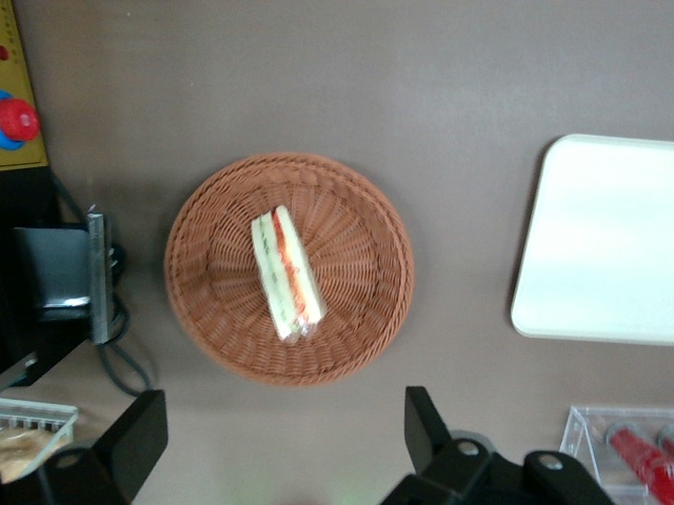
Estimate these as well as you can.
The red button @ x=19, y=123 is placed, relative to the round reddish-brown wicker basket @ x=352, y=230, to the left in this shot.
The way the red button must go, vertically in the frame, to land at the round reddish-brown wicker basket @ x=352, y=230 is down.
